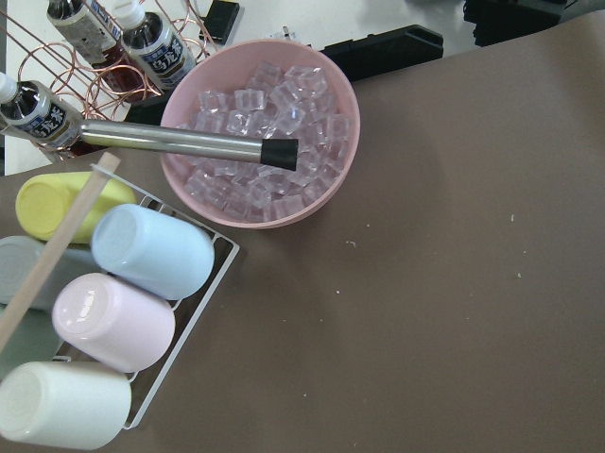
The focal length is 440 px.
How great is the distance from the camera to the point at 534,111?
18.67 inches

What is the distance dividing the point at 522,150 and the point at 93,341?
1.469 feet

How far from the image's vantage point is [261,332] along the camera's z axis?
469mm

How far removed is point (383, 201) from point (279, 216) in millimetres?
120

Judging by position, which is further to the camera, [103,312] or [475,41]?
[475,41]

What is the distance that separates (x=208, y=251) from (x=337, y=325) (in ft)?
0.51

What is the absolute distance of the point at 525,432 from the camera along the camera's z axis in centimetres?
40.5

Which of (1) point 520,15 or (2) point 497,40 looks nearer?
(1) point 520,15

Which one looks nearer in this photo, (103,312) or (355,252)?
(103,312)

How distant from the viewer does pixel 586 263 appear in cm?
42.9

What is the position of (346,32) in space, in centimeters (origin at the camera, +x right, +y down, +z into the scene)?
(6.5, -29.4, 65.5)

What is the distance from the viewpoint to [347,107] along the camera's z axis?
43.2cm

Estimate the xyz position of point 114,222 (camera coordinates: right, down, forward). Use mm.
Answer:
(-150, -5, 351)

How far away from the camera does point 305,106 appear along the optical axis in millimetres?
448

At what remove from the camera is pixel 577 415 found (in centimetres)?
40.1

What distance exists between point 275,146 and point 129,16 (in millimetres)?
233

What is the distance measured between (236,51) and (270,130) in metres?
0.09

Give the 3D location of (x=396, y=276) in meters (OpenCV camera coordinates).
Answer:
(0.097, 0.050, 0.458)

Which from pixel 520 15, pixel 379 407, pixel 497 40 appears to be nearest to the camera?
pixel 379 407

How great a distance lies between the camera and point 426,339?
0.44m

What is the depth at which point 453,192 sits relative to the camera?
46.9 cm

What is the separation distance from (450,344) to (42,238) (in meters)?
0.39

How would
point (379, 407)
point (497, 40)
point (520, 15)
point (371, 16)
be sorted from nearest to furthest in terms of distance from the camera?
point (379, 407) → point (520, 15) → point (497, 40) → point (371, 16)
